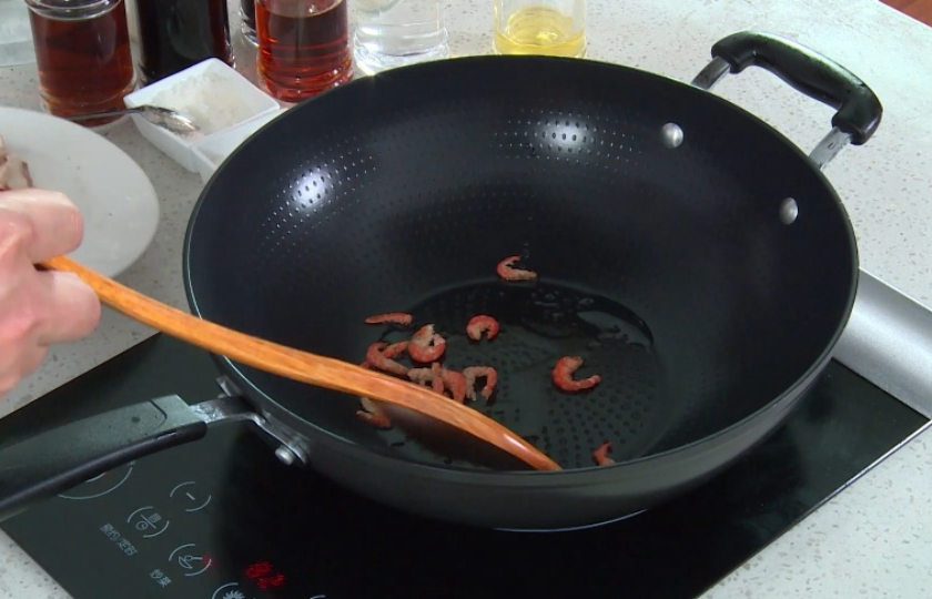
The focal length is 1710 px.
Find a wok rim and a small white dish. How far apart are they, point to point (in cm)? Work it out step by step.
Wok rim: at (581, 471), depth ≈ 71.9 cm
Small white dish: at (200, 103), depth ≈ 99.5 cm
Difference across the image ≈ 27.7 cm
Depth difference = 99.5 − 71.9 = 27.6 cm
Distance = √(difference across the image² + depth difference²) = √(27.7² + 27.6²) = 39.1 cm
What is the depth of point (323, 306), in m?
0.923
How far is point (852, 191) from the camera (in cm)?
99.8
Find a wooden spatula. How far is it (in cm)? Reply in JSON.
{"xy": [303, 363], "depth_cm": 76.8}
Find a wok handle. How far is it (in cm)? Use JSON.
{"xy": [806, 78], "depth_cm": 91.6}
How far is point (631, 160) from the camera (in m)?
0.970
